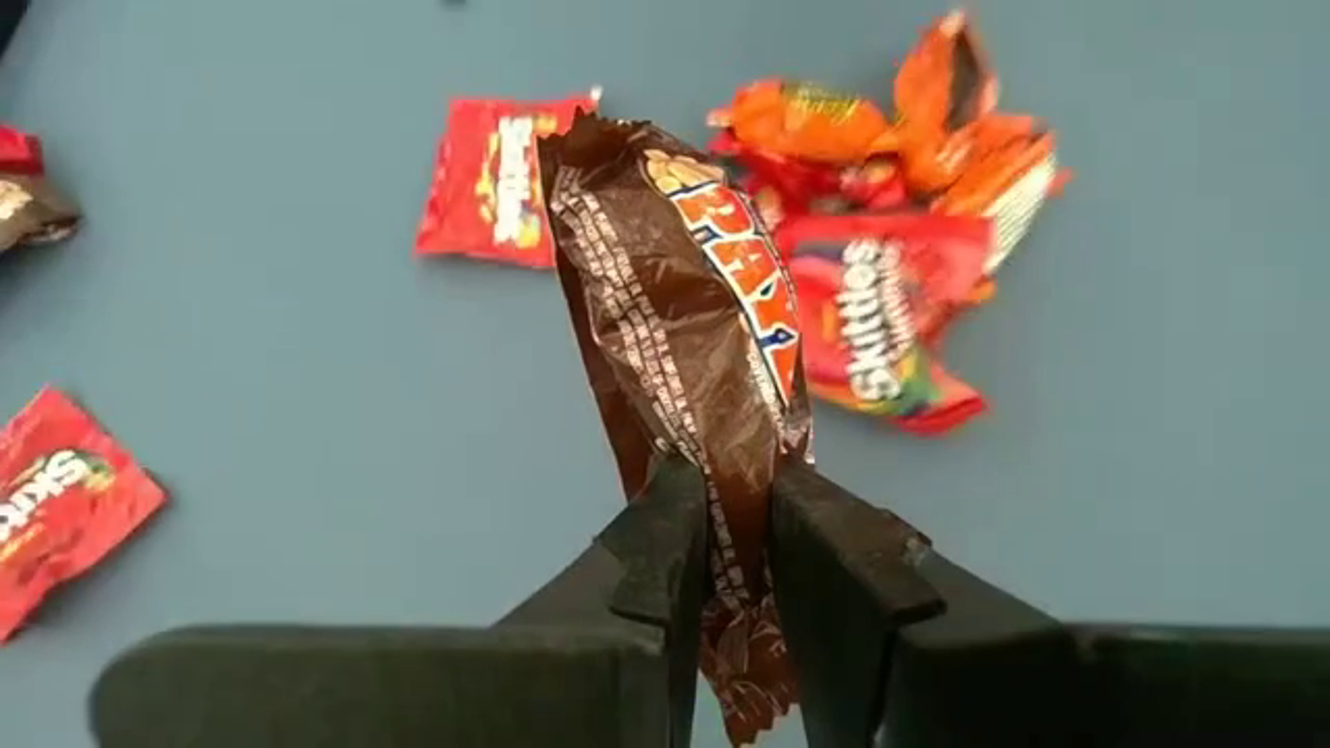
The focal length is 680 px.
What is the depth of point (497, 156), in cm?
28.7
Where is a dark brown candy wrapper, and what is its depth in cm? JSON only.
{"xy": [672, 271], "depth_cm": 10.5}
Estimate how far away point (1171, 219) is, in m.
0.266
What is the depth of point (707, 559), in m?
0.101
